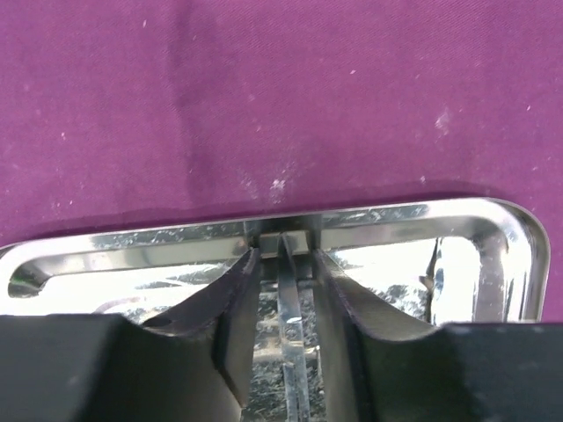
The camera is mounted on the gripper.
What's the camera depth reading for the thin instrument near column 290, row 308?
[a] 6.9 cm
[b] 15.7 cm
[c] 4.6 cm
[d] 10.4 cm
[b]
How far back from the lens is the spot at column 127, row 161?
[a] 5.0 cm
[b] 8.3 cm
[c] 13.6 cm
[c]
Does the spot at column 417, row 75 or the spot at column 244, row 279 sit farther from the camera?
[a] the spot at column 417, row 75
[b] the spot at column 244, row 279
[a]
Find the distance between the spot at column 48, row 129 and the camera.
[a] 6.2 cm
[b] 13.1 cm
[b]
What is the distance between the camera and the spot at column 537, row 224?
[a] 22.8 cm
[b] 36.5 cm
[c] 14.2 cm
[c]
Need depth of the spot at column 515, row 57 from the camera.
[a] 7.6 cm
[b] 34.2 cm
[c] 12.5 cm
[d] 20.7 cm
[c]
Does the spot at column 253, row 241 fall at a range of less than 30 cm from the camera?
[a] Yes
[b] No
[a]
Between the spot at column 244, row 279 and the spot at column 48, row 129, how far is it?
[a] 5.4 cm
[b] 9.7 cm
[b]
